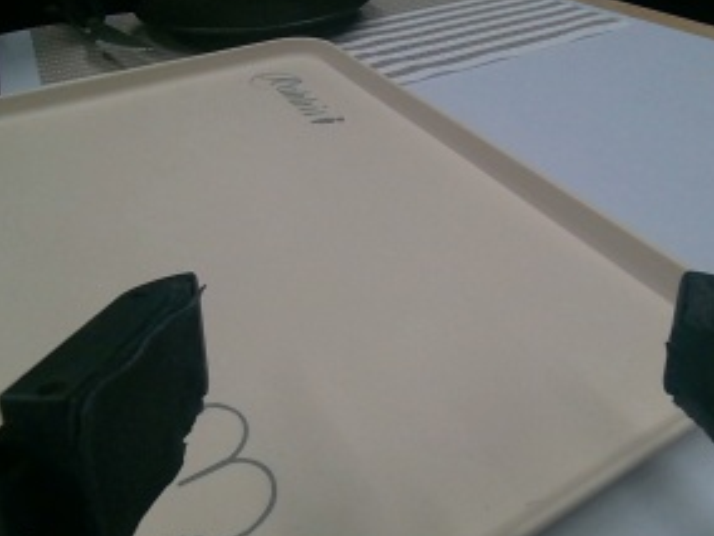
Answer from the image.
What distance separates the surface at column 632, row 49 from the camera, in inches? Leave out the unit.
16.2

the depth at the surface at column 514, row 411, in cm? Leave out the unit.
16.9

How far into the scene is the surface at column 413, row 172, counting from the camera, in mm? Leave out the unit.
281

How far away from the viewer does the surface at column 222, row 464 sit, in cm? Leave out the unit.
16.3

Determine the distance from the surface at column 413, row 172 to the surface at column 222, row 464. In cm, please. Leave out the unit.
17.3

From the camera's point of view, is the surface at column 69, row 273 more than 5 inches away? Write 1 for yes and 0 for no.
1

